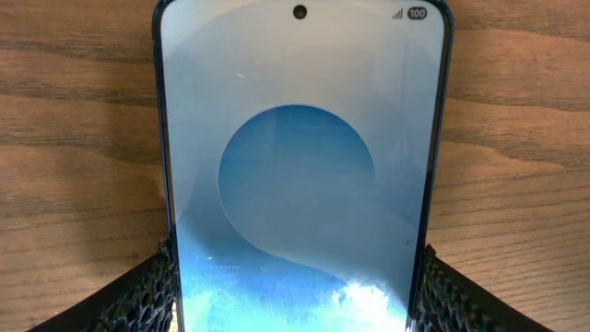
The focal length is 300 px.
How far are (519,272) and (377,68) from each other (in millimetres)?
116

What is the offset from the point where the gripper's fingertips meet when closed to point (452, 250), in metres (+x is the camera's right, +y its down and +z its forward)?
(0.063, 0.000, 0.023)

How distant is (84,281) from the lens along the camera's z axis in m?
0.093

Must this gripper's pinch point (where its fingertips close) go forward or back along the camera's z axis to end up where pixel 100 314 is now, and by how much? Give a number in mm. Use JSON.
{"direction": "back", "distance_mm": 36}

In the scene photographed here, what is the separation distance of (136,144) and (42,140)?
24mm

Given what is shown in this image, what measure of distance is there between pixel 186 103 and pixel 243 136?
0.016 metres

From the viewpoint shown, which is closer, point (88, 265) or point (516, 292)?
point (88, 265)

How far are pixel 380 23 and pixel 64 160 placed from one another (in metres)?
0.094

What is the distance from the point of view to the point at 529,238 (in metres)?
0.125

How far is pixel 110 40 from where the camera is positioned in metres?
0.079

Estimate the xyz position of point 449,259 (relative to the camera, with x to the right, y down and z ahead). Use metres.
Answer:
(0.061, 0.037, 0.119)

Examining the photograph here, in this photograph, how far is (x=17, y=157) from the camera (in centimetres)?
8.2

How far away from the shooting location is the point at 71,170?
85 mm

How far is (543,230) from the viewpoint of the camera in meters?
0.125

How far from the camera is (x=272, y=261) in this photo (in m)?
0.089

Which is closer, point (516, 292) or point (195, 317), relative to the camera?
point (195, 317)

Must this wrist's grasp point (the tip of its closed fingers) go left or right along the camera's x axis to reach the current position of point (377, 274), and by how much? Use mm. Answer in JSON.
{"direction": "right", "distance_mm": 26}

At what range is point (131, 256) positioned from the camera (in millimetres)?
95

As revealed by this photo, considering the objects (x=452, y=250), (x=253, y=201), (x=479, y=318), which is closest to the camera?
(x=479, y=318)

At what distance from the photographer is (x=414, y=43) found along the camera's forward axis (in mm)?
77

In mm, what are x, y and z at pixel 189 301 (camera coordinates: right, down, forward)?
(-32, 40, 89)

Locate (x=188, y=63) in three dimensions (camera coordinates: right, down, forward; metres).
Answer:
(-0.026, -0.025, 0.073)

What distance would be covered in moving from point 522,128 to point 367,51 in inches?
3.01

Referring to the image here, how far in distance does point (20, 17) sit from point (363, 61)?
0.087 m

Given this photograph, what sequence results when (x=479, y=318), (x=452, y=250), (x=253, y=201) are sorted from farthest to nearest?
(x=452, y=250), (x=253, y=201), (x=479, y=318)

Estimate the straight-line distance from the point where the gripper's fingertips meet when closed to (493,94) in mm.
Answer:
93
